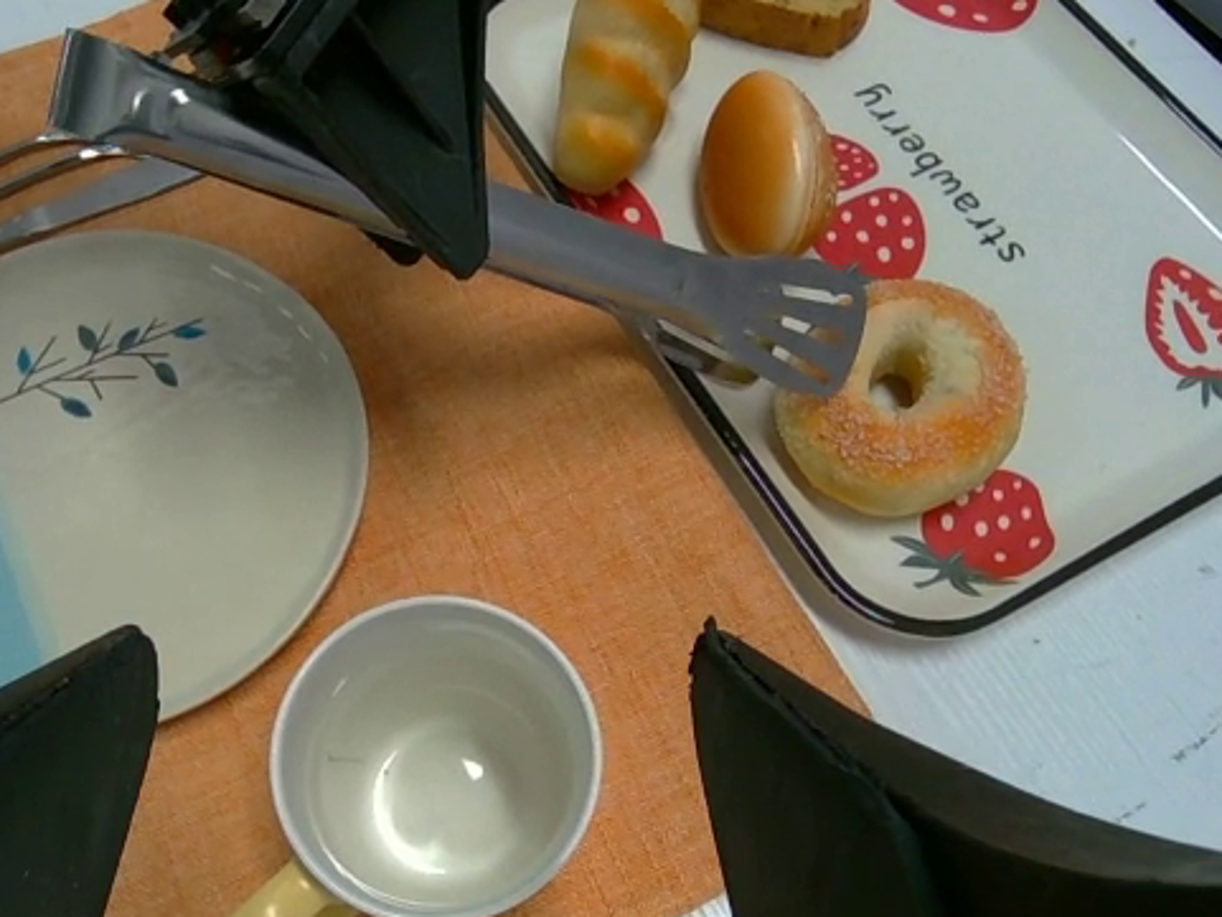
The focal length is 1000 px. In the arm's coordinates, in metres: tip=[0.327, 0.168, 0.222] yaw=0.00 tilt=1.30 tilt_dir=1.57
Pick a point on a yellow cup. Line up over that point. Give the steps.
Yellow cup: at (438, 758)
Spot straight below the gripper: (440, 830)
Error right in the image ≈ -0.001 m
Error up in the image ≈ 0.023 m
Image right, in the arm's axes = (cos(yaw), sin(yaw)) = (cos(0.00), sin(0.00)) = (1.000, 0.000)
Image up, in the arm's axes = (-sin(yaw), cos(yaw)) = (0.000, 1.000)
Move = error right × image right + error up × image up = -0.001 × (1.000, 0.000) + 0.023 × (0.000, 1.000) = (-0.001, 0.023) m
Target = tip + move = (0.327, 0.168) + (-0.001, 0.023) = (0.326, 0.191) m
Distance to move = √((-0.001)² + 0.023²) = 0.023 m
Already lined up (within 0.02 m)? 0.023 ≥ 0.02, so no
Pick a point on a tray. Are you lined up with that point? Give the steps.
Tray: at (1126, 199)
Spot straight below the gripper: (440, 830)
Error right in the image ≈ 0.293 m
Error up in the image ≈ 0.265 m
Image right, in the arm's axes = (cos(yaw), sin(yaw)) = (cos(0.00), sin(0.00)) = (1.000, 0.000)
Image up, in the arm's axes = (-sin(yaw), cos(yaw)) = (0.000, 1.000)
Move = error right × image right + error up × image up = 0.293 × (1.000, 0.000) + 0.265 × (0.000, 1.000) = (0.293, 0.265) m
Target = tip + move = (0.327, 0.168) + (0.293, 0.265) = (0.620, 0.433) m
Distance to move = √(0.293² + 0.265²) = 0.395 m
Lined up (within 0.02 m)? 0.395 ≥ 0.02, so no
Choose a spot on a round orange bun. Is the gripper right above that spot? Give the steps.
Round orange bun: at (771, 158)
Spot straight below the gripper: (440, 830)
Error right in the image ≈ 0.124 m
Error up in the image ≈ 0.247 m
Image right, in the arm's axes = (cos(yaw), sin(yaw)) = (cos(0.00), sin(0.00)) = (1.000, 0.000)
Image up, in the arm's axes = (-sin(yaw), cos(yaw)) = (0.000, 1.000)
Move = error right × image right + error up × image up = 0.124 × (1.000, 0.000) + 0.247 × (0.000, 1.000) = (0.124, 0.247) m
Target = tip + move = (0.327, 0.168) + (0.124, 0.247) = (0.451, 0.415) m
Distance to move = √(0.124² + 0.247²) = 0.276 m
Lined up (within 0.02 m)? 0.276 ≥ 0.02, so no
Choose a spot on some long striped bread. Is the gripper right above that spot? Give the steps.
Long striped bread: at (626, 34)
Spot straight below the gripper: (440, 830)
Error right in the image ≈ 0.070 m
Error up in the image ≈ 0.299 m
Image right, in the arm's axes = (cos(yaw), sin(yaw)) = (cos(0.00), sin(0.00)) = (1.000, 0.000)
Image up, in the arm's axes = (-sin(yaw), cos(yaw)) = (0.000, 1.000)
Move = error right × image right + error up × image up = 0.070 × (1.000, 0.000) + 0.299 × (0.000, 1.000) = (0.070, 0.299) m
Target = tip + move = (0.327, 0.168) + (0.070, 0.299) = (0.397, 0.467) m
Distance to move = √(0.070² + 0.299²) = 0.307 m
Lined up (within 0.02 m)? 0.307 ≥ 0.02, so no
